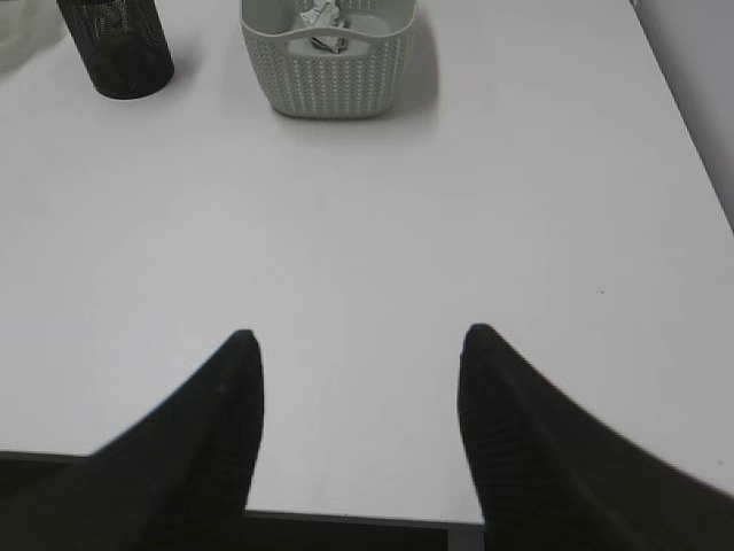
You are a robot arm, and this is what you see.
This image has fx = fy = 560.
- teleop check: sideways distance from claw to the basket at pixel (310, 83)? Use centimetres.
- 3.8 cm left.
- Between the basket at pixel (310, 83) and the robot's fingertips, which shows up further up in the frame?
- The basket at pixel (310, 83).
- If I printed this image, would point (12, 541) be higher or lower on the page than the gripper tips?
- Lower.
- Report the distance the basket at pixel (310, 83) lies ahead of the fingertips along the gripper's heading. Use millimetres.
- Approx. 390 mm.
